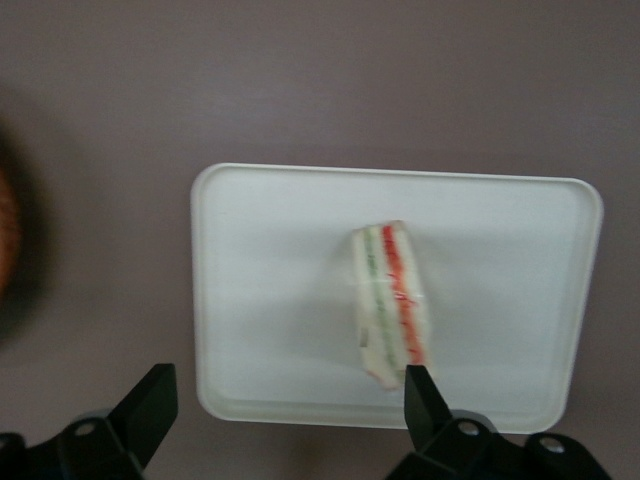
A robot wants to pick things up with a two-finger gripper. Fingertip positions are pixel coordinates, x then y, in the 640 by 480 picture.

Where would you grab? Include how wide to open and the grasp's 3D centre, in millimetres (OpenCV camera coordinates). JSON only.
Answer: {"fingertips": [[349, 328], [430, 312]], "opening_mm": 72, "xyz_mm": [59, 66, 343]}

